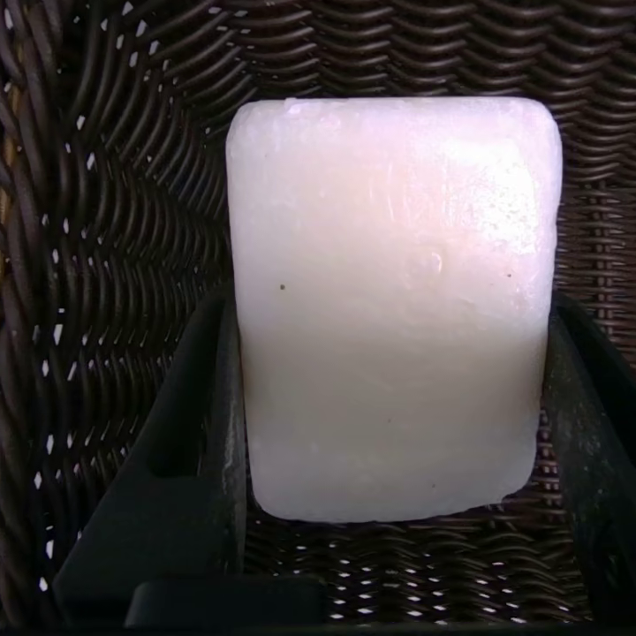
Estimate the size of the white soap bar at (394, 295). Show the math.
Actual size: about 8.7 cm
Edges: (393, 98), (397, 520)
Size in pixels = sqrt((397 - 393)^2 + (520 - 98)^2) = 422 px
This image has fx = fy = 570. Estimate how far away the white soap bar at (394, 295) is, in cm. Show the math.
Distance = focal length * actual size / size in pixels = 570 * 8.7 / 422 = 11.8 cm
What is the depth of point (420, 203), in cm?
10.8
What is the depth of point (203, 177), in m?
0.18
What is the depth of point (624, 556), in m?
0.08
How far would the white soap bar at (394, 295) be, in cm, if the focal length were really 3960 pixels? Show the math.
Distance = focal length * actual size / size in pixels = 3960 * 8.7 / 422 = 81.6 cm
